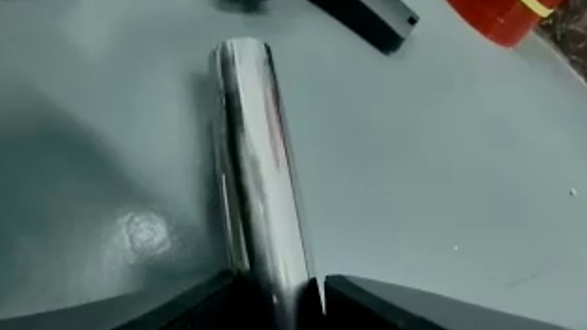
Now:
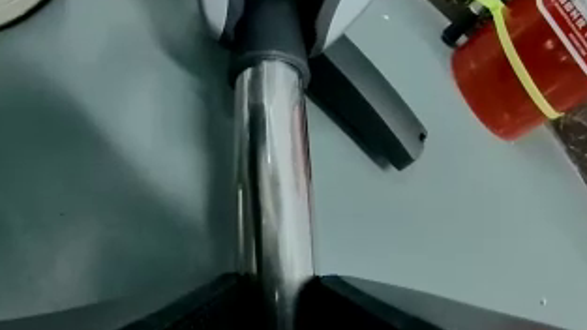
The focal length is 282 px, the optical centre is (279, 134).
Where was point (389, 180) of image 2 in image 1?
[394, 71]
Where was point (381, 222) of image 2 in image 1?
[393, 104]
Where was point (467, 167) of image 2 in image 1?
[469, 66]
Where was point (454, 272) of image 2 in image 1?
[475, 153]
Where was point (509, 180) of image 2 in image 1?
[514, 80]
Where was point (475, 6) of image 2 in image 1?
out of view
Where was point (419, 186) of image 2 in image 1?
[424, 77]
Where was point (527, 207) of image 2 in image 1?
[538, 105]
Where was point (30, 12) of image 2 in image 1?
out of view
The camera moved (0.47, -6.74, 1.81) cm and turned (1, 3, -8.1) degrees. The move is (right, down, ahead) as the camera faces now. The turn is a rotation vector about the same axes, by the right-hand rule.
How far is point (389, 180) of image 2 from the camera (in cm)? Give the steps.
Match in image 1: (394, 71)
Lens distortion: too large to triangulate
Depth by eye ≈ 19.8 cm
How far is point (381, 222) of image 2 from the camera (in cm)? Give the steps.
Match in image 1: (393, 104)
Lens distortion: too large to triangulate
Depth by eye ≈ 18.3 cm
